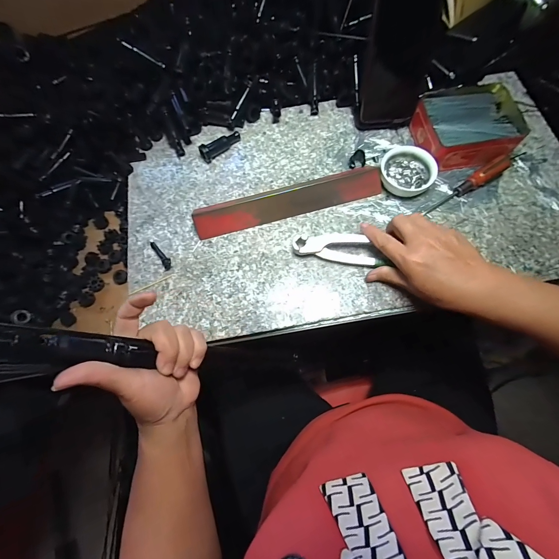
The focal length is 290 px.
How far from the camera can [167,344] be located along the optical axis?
257 mm

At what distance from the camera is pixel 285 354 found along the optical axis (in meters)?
0.517

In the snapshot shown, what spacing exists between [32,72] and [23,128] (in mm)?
150

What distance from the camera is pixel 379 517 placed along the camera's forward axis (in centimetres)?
20.8

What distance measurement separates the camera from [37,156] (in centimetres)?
42.4

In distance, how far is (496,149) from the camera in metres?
0.393

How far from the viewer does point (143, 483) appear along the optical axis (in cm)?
25.8

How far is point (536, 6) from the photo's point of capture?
464 mm

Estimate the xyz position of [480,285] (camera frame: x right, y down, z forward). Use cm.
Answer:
(20.1, 0.6, 28.7)

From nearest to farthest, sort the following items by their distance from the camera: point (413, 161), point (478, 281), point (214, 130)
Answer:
point (478, 281)
point (413, 161)
point (214, 130)

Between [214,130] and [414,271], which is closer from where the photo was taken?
[414,271]

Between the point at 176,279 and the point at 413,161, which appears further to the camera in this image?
the point at 413,161

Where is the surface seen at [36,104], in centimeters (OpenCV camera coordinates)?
(-40.0, -28.8, 47.1)

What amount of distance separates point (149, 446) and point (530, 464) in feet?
1.026

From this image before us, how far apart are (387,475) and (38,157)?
23.42 inches

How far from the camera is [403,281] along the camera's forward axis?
33.6 cm

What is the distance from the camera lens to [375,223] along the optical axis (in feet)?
1.281

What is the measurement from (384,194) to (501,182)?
167 mm

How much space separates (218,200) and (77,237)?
218mm

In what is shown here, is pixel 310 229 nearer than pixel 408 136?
Yes

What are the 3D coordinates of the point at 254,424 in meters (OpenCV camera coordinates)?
(-0.042, 0.244, 0.481)

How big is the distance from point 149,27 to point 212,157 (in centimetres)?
24.3

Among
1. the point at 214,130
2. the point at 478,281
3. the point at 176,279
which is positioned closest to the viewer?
the point at 478,281
